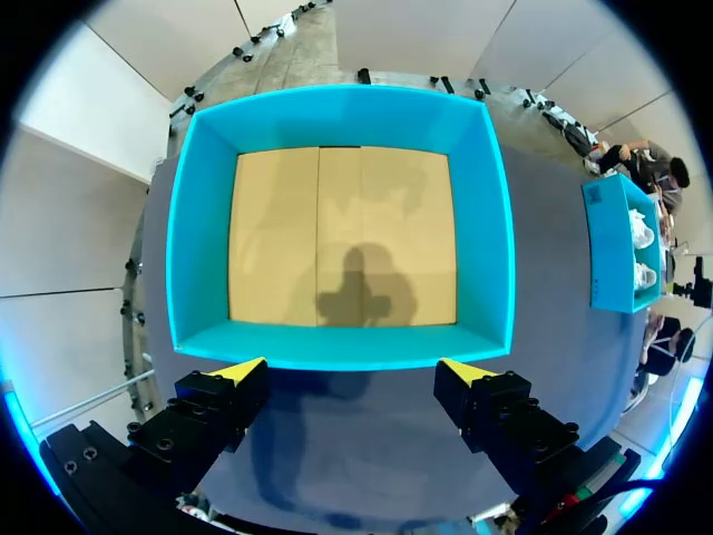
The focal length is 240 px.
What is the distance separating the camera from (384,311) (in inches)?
13.21

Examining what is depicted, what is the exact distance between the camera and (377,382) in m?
0.342

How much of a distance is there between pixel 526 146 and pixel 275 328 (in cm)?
186.1

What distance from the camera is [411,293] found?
337mm

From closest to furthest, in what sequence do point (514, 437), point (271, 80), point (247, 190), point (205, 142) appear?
point (514, 437)
point (205, 142)
point (247, 190)
point (271, 80)

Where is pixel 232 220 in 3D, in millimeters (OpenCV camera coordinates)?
(-194, -84, 334)

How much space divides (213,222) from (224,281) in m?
0.093

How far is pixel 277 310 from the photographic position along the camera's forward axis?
335 mm

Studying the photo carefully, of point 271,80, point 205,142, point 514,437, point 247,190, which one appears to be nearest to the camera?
point 514,437

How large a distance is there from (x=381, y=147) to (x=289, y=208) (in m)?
0.175

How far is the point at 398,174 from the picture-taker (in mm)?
338

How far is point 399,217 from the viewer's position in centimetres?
33.8

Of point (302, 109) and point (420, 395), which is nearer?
point (302, 109)

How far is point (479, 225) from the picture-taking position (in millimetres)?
265

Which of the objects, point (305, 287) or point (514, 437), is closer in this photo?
point (514, 437)

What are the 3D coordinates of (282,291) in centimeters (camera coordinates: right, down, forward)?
(-10.6, 2.7, 33.6)

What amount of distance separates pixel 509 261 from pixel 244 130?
38.2cm

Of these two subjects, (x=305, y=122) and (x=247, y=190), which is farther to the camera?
(x=247, y=190)

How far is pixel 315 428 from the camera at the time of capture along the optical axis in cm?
34.1

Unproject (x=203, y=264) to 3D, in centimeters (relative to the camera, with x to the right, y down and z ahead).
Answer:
(-20.1, -1.1, 26.9)

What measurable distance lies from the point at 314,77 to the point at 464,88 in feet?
3.409

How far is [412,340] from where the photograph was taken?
0.266m

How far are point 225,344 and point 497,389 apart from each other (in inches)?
10.05
